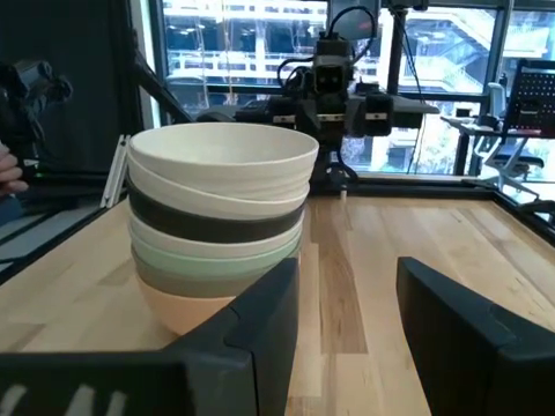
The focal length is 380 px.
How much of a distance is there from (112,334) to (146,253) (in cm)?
12.4

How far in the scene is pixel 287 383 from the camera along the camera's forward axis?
8.7 centimetres

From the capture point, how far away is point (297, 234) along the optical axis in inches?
12.62

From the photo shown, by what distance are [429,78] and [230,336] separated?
3874mm

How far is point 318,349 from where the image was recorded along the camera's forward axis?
34.9 cm

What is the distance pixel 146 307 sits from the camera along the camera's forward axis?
1.361 ft

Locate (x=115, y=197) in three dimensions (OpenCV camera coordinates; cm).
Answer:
(-29.1, -2.0, 71.7)

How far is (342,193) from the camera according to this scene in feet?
2.504

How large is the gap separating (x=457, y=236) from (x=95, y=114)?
310.6 centimetres

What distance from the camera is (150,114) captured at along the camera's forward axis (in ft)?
2.506

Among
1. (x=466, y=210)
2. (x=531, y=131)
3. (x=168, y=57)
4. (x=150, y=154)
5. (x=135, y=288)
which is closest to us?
(x=150, y=154)

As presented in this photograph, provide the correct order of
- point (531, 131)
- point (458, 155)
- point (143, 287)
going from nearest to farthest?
point (143, 287)
point (531, 131)
point (458, 155)

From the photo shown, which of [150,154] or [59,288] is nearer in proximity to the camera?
[150,154]

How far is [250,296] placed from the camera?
81mm

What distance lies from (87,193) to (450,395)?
874 mm

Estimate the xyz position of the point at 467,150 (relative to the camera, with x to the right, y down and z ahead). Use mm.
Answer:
(1392, -418, 2618)

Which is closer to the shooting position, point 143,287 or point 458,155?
point 143,287

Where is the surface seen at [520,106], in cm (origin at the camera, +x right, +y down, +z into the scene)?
(146.6, -61.0, 211.6)

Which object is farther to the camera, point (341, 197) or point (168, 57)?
point (168, 57)

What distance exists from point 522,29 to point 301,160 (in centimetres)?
407.1

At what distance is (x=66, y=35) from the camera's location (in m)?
2.819

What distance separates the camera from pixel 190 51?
141.56 inches

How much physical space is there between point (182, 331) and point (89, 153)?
3.162 metres
